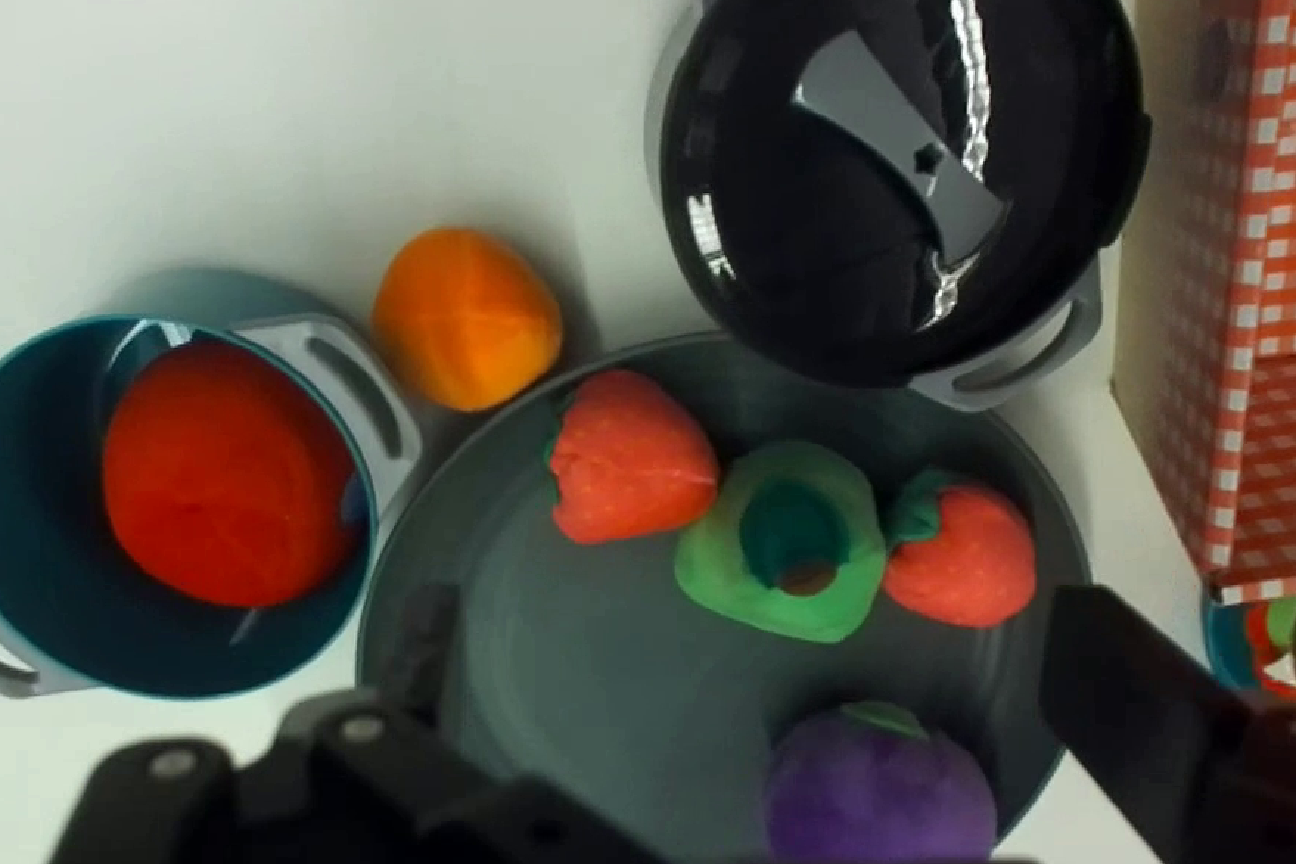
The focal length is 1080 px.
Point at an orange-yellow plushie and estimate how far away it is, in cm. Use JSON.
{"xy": [469, 322], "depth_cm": 31.2}
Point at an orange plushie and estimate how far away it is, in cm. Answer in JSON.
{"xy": [226, 471], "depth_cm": 29.3}
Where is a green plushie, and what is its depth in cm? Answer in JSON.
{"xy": [786, 538], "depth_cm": 29.9}
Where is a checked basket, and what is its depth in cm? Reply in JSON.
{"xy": [1287, 319], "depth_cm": 34.8}
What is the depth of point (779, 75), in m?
0.241
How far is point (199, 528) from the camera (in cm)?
29.8
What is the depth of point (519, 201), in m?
0.340
